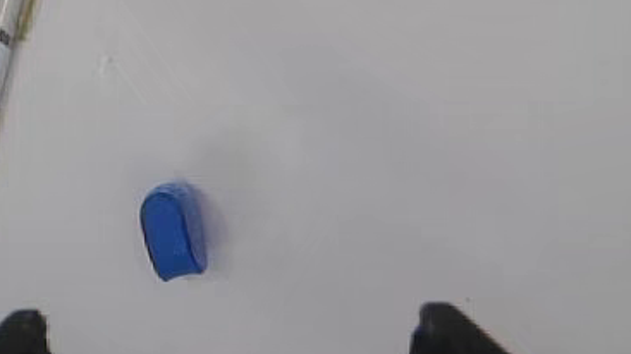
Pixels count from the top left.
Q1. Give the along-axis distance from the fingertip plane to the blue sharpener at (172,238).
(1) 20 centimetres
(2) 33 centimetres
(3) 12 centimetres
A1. 1

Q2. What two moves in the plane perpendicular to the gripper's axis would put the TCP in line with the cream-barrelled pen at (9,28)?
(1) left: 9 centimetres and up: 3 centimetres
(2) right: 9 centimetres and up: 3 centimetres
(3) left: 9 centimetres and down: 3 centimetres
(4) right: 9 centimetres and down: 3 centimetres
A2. 3

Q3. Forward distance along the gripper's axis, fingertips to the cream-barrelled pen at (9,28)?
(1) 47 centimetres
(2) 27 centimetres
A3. 2

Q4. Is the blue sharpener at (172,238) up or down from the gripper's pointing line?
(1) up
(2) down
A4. 2

